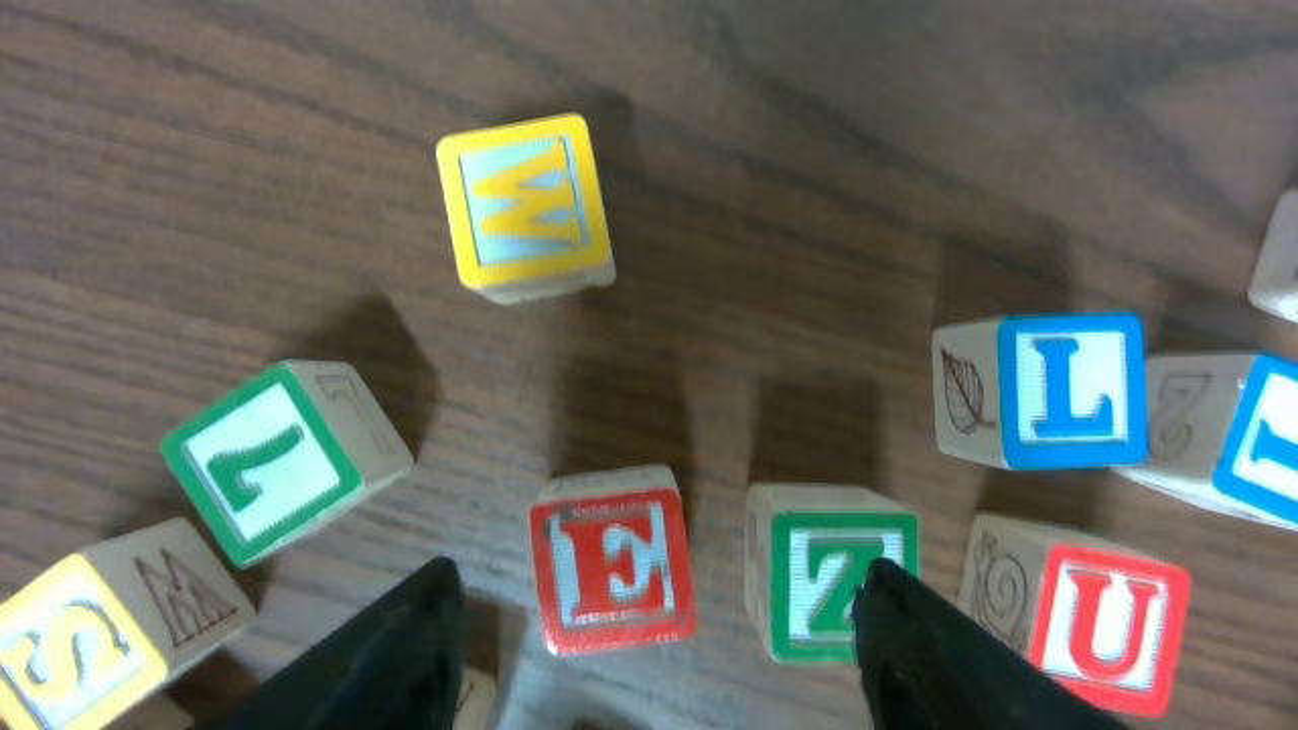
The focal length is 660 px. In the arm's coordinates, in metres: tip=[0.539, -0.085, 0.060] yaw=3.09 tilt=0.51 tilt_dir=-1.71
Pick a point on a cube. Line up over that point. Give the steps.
Cube: at (611, 546)
Going straight down, the gripper lands at: (640, 548)
Offset right in the image: about -0.006 m
Offset up in the image: about 0.001 m
Image right, in the arm's axes = (cos(yaw), sin(yaw)) = (cos(3.09), sin(3.09)) = (-0.999, 0.052)
Image up, in the arm's axes = (-sin(yaw), cos(yaw)) = (-0.052, -0.999)
Move = offset right * image right + offset up * image up = -0.006 * (-0.999, 0.052) + 0.001 * (-0.052, -0.999) = (0.006, -0.001) m
Goal = tip + move = (0.539, -0.085) + (0.006, -0.001) = (0.545, -0.086) m
Length of the move = sqrt(0.006^2 + (-0.001)^2) = 0.006 m
Lined up before the move (within 0.02 m)? 0.006 < 0.02, so yes
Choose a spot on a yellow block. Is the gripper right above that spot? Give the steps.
Yellow block: at (84, 666)
Going straight down, the gripper lands at: (640, 548)
Offset right in the image: about -0.106 m
Offset up in the image: about -0.023 m
Image right, in the arm's axes = (cos(yaw), sin(yaw)) = (cos(3.09), sin(3.09)) = (-0.999, 0.052)
Image up, in the arm's axes = (-sin(yaw), cos(yaw)) = (-0.052, -0.999)
Move = offset right * image right + offset up * image up = -0.106 * (-0.999, 0.052) + (-0.023) * (-0.052, -0.999) = (0.107, 0.017) m
Goal = tip + move = (0.539, -0.085) + (0.107, 0.017) = (0.646, -0.068) m
Length of the move = sqrt(0.107^2 + 0.017^2) = 0.108 m
Lined up (within 0.02 m)? 0.108 >= 0.02, so no
